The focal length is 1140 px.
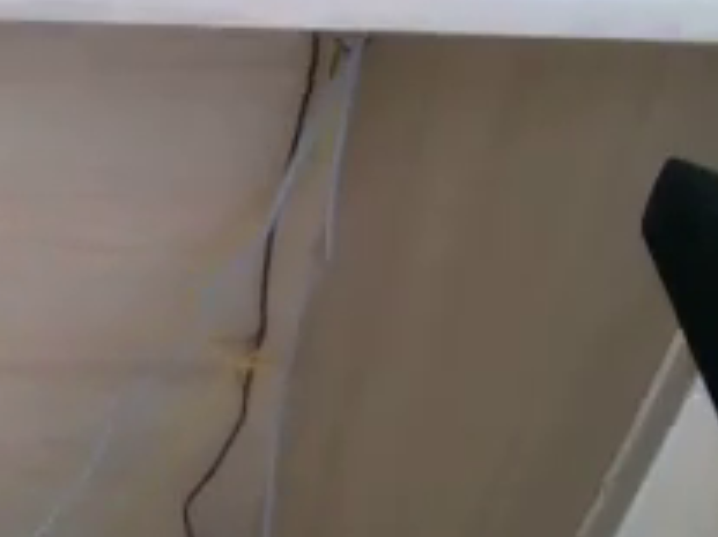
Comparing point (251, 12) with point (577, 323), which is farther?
point (577, 323)

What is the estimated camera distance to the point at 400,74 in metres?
0.797

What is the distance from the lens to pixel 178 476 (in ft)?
3.794

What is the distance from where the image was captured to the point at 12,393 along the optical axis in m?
1.043

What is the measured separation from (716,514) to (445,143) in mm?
266

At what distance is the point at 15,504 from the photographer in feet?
3.744

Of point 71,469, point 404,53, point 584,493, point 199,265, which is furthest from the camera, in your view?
point 71,469

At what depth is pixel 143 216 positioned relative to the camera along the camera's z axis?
0.945 m

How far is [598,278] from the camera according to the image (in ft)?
1.924

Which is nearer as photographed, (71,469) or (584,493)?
(584,493)

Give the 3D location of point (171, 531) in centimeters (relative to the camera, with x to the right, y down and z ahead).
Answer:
(-20.6, 28.6, 121.4)

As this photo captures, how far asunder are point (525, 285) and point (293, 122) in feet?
1.066

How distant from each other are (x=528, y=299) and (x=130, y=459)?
1.983ft

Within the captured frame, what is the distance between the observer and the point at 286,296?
3.305 feet

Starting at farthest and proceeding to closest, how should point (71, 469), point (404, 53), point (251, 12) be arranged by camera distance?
point (71, 469) → point (404, 53) → point (251, 12)

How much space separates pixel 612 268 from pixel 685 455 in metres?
0.091

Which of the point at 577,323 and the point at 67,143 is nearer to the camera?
the point at 577,323

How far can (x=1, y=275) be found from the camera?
957 millimetres

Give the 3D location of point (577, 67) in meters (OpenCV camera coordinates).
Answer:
(0.103, -0.100, 0.596)

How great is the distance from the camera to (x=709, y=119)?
50.6cm

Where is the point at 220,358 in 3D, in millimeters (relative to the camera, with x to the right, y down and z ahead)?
(-134, 86, 1059)

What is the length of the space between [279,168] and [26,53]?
22.9 centimetres

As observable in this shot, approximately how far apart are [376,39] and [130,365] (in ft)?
1.315
